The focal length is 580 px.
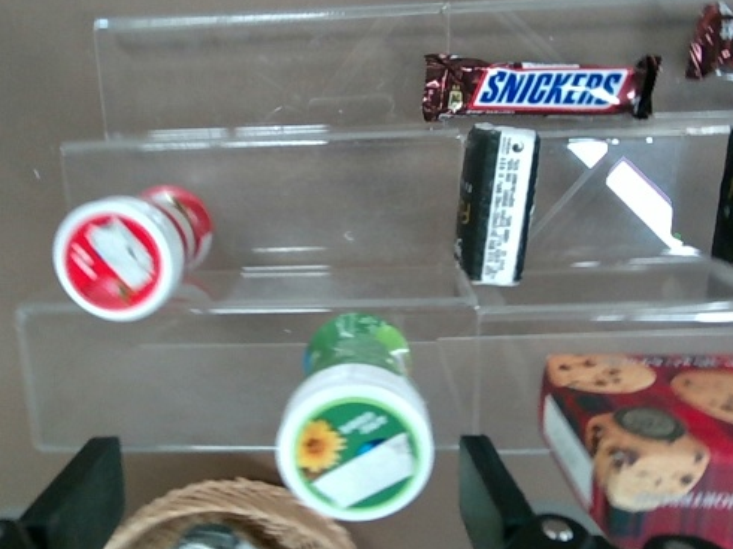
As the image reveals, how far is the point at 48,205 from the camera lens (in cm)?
41.5

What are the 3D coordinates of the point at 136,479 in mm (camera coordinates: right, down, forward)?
(-192, 171, 475)

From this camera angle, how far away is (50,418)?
292 millimetres

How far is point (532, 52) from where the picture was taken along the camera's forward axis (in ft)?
1.288

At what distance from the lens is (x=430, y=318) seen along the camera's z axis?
0.287 metres

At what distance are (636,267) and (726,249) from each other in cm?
8.2

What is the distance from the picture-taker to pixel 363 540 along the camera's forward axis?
0.488 m

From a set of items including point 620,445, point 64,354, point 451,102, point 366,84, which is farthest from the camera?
point 366,84

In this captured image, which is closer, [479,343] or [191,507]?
[479,343]

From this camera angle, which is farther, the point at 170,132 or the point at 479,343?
the point at 170,132

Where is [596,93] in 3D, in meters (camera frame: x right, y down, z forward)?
(0.140, -0.111, 0.353)

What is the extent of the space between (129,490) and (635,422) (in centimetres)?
41.1

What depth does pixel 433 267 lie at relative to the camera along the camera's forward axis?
1.402 feet

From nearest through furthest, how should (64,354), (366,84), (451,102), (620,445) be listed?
1. (620,445)
2. (64,354)
3. (451,102)
4. (366,84)

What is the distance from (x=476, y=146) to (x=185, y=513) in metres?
0.320

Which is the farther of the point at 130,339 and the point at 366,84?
the point at 366,84

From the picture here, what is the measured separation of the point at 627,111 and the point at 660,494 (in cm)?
24.1

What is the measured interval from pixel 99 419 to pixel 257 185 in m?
0.193

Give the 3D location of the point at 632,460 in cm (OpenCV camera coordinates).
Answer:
(9.2, 6.4, 20.8)

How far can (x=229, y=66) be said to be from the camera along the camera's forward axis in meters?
0.392

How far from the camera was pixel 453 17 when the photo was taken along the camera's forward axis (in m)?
0.386

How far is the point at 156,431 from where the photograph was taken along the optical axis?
294mm

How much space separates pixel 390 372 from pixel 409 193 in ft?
0.720
